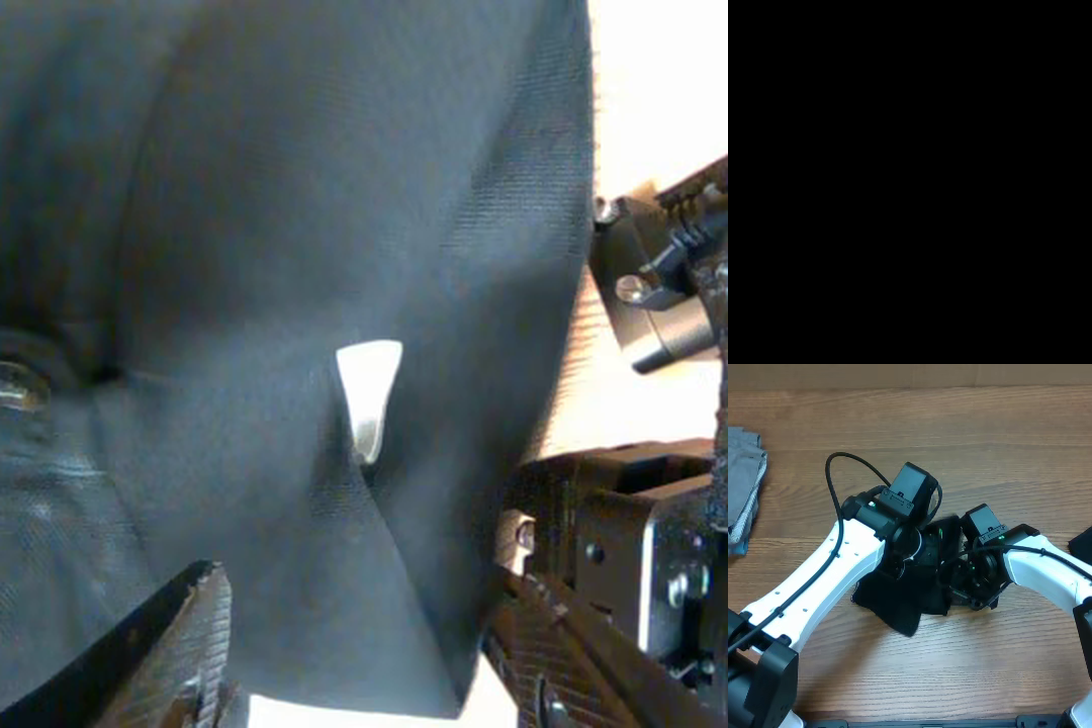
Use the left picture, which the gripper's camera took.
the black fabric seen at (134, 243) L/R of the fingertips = Left.
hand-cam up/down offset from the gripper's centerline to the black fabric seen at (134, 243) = Up by 2.6 cm.
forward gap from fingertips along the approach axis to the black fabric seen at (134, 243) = 9.6 cm.
